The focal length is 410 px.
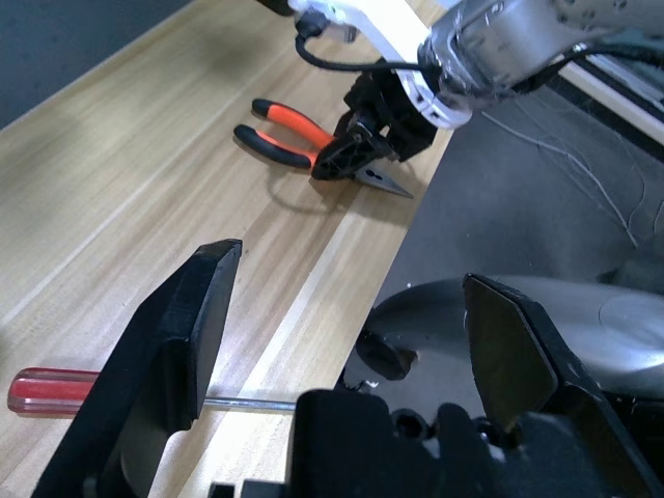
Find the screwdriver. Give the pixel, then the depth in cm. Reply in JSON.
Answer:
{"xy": [63, 392], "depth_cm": 21.9}

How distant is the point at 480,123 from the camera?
1386 mm

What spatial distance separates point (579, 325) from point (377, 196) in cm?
19.8

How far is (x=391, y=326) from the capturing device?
56.9 centimetres

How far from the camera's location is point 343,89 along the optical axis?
1.322 feet

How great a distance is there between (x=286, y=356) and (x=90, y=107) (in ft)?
0.843

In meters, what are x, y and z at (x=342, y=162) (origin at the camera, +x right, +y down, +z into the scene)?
(0.010, -0.068, 0.314)

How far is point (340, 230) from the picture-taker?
0.323m

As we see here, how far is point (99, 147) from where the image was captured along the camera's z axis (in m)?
0.319

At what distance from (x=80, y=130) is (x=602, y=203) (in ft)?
4.879

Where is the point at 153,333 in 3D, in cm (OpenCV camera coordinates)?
(-3.2, 1.5, 7.5)

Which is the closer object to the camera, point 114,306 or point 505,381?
point 505,381

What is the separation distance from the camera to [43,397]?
21.6 centimetres

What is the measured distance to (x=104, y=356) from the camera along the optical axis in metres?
0.248

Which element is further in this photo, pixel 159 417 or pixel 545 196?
pixel 545 196

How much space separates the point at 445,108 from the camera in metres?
0.254

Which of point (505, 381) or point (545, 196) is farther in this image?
point (545, 196)

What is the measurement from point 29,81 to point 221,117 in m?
0.135
